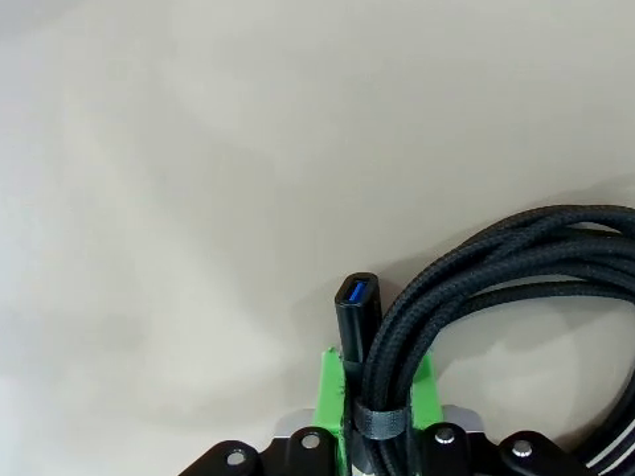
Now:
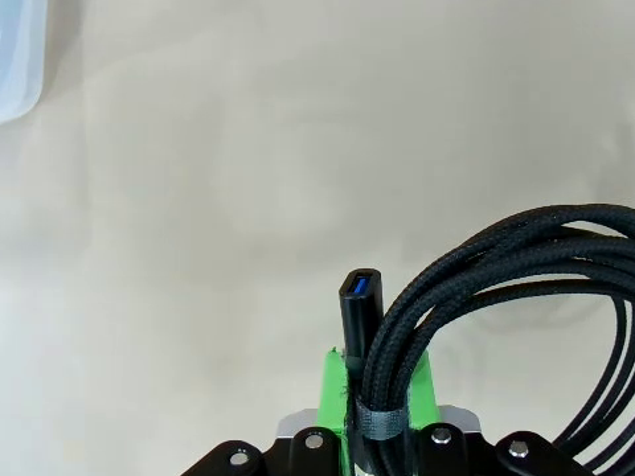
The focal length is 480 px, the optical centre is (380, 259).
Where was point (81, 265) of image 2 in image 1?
out of view
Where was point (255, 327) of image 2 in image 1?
[152, 451]
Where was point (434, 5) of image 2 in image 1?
[482, 15]
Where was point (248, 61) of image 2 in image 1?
[138, 72]
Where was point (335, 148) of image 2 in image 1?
[271, 243]
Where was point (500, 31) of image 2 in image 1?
[585, 82]
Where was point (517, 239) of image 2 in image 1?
on the gripper
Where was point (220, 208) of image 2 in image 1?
[95, 300]
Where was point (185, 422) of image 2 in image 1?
out of view
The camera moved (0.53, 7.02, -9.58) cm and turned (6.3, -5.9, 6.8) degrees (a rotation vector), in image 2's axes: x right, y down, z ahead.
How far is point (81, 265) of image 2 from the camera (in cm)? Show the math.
Same point in image 1: out of view, so can't triangulate
Depth ≈ 26.6 cm
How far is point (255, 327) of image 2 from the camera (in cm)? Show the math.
Same point in image 1: (152, 451)
Lens distortion: too large to triangulate
Depth ≈ 26.8 cm
